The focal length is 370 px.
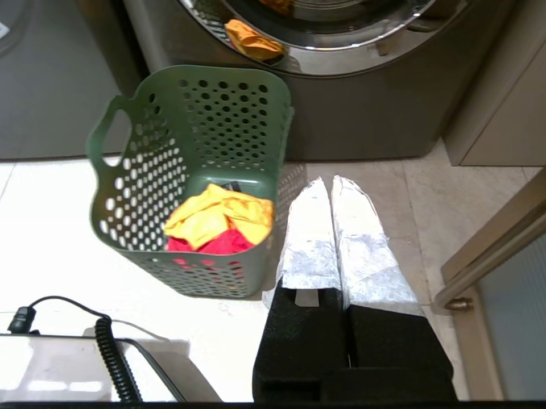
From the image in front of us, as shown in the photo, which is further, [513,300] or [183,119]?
[183,119]

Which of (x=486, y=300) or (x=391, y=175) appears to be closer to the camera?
(x=486, y=300)

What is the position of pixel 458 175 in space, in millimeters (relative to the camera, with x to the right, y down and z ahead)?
(503, -81, 959)

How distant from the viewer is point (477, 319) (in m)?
0.682

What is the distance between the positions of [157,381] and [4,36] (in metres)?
0.686

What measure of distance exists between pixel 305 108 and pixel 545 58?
19.04 inches

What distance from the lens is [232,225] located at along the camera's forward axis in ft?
2.197

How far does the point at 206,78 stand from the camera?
737mm

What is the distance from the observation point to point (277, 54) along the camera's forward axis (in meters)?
0.680

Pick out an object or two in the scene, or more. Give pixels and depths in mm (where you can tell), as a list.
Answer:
- coiled cable (110, 353)
- basket (161, 171): 786 mm

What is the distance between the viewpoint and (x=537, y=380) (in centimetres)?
51.2

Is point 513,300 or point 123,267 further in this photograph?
point 123,267

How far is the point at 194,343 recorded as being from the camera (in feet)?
2.496

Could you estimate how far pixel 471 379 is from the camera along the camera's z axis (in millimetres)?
703

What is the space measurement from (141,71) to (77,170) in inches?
13.51

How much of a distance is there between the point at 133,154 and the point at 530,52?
2.527 feet

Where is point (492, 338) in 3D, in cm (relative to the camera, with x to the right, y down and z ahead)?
(40.0, 24.4, 63.5)

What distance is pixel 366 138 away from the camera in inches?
35.19
